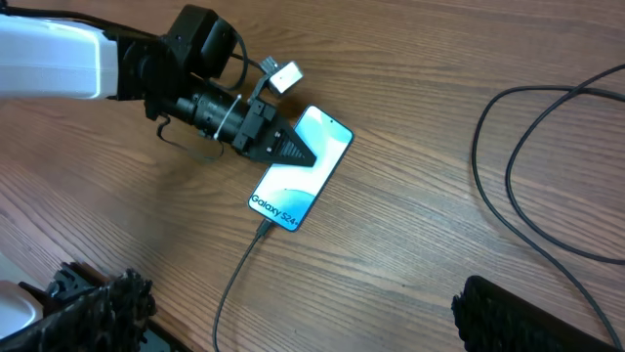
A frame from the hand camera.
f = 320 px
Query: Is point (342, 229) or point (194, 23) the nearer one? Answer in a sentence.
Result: Between point (342, 229) and point (194, 23), the one closer to the camera is point (194, 23).
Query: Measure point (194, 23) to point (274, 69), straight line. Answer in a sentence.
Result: The direct distance between point (194, 23) and point (274, 69) works out to 100mm.
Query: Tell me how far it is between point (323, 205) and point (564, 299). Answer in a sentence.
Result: Point (323, 205) and point (564, 299) sit about 279mm from each other.
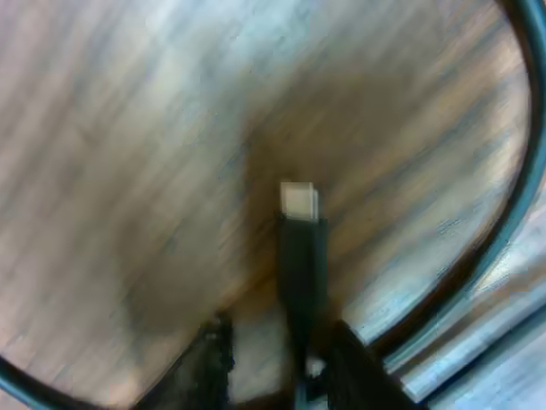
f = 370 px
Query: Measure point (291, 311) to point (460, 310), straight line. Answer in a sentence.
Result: The direct distance between point (291, 311) and point (460, 310) works out to 44mm.
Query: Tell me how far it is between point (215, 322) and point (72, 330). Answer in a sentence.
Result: Point (215, 322) and point (72, 330) sit about 40mm from each other.
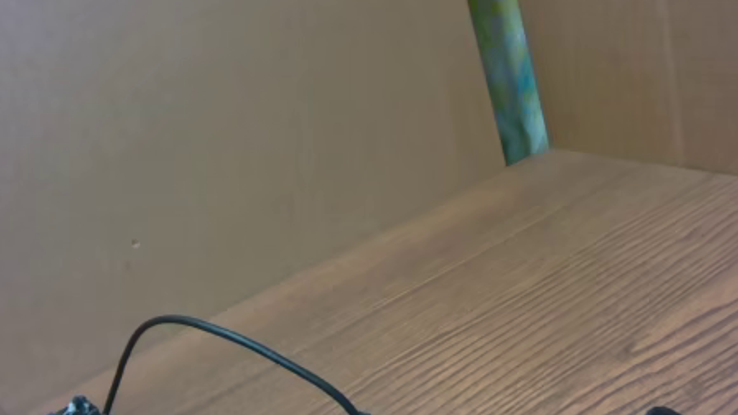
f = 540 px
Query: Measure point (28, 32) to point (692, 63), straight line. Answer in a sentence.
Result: The direct distance between point (28, 32) and point (692, 63) works out to 634mm.
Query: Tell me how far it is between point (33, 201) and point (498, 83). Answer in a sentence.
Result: Point (33, 201) and point (498, 83) sit about 566mm from each other.
